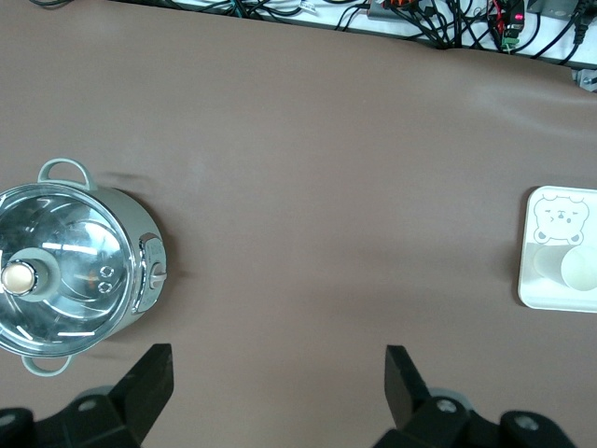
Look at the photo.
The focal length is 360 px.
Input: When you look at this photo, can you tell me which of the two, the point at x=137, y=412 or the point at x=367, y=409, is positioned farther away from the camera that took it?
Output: The point at x=367, y=409.
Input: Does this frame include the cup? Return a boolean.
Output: True
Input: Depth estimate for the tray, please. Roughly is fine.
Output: About 647 mm.
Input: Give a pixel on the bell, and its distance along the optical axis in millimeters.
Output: I can't find the bell in this picture.
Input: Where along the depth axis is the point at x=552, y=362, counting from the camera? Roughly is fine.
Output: About 661 mm.
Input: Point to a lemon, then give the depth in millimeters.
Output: This image doesn't seem to have a lemon in it.
